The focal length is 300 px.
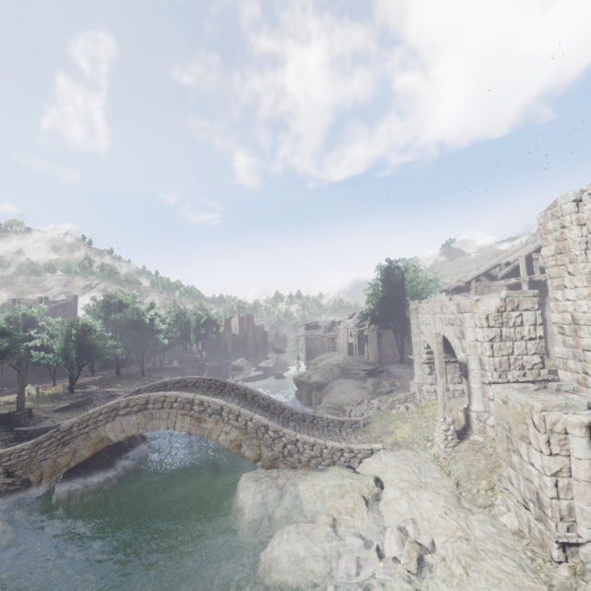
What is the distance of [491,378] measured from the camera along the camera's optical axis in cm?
1259

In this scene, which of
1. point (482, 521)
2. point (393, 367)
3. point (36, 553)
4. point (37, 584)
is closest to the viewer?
point (482, 521)

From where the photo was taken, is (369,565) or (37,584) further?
(37,584)

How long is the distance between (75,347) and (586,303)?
3952cm

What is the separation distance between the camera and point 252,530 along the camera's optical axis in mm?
10969

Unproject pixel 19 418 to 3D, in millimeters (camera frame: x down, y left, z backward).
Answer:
(8018, 17927, -19219)

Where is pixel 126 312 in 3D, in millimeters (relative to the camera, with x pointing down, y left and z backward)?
(2464, 24310, -42625)

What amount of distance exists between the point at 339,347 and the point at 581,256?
5255 centimetres

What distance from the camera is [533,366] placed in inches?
500

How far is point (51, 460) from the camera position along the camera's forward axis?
1343 centimetres

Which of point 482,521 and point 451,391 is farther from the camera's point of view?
point 451,391

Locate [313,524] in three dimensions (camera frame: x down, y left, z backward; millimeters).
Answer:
(7578, -595, -9758)

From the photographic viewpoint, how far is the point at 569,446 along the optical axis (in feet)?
23.2

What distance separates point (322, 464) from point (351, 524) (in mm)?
3937

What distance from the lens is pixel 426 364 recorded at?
18266 millimetres

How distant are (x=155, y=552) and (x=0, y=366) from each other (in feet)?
139

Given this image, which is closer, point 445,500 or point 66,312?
point 445,500

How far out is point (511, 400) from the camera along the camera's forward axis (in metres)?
8.35

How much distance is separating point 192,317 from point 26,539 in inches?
2081

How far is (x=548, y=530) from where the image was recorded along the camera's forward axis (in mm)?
7066

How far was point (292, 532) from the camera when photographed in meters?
9.59

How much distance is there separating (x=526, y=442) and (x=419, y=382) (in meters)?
11.2

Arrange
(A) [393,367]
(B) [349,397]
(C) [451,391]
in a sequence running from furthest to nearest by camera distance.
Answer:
(A) [393,367]
(B) [349,397]
(C) [451,391]
